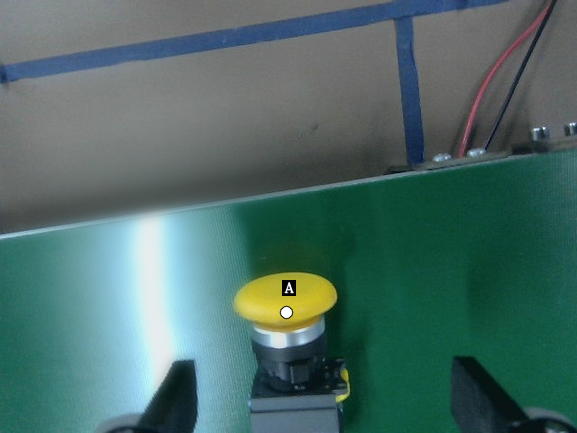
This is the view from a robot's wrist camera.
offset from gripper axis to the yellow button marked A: 1.3 cm to the left; 2.3 cm up
